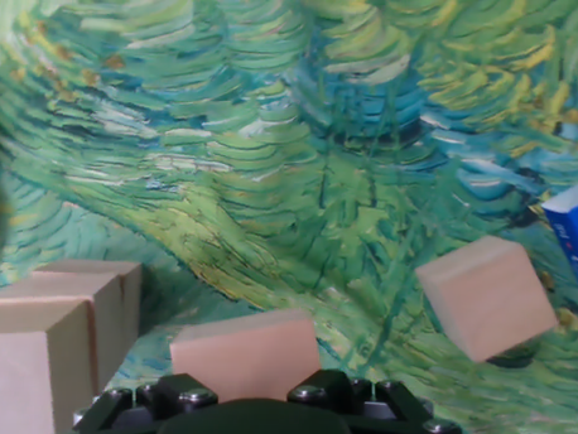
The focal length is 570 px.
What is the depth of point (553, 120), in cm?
42.0
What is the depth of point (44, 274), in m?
0.366
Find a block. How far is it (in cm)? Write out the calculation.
Pixel: (483, 290)
Edges: (463, 247), (511, 348)
Size in pixels = √((511 - 463)² + (348 - 247)²) = 112 px
Physical size ≈ 7.5 cm
Depth = focal length × physical size / size in pixels = 570 × 7.5 / 112 = 38.2 cm
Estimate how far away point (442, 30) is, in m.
0.416
